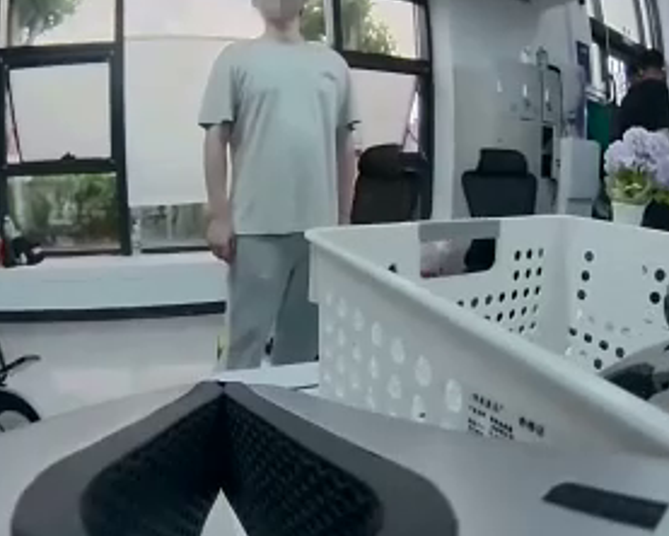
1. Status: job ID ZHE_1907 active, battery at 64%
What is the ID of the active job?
The active job's ID is ZHE_1907.
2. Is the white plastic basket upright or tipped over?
Upright
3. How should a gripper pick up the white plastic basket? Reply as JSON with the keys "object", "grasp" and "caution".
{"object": "white plastic basket", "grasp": "hold it by the rim or the handle opening in its side", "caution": "lift slowly and keep it level so that nothing inside falls out"}
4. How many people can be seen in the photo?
There are two people in view.
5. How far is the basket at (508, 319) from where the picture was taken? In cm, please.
31 cm
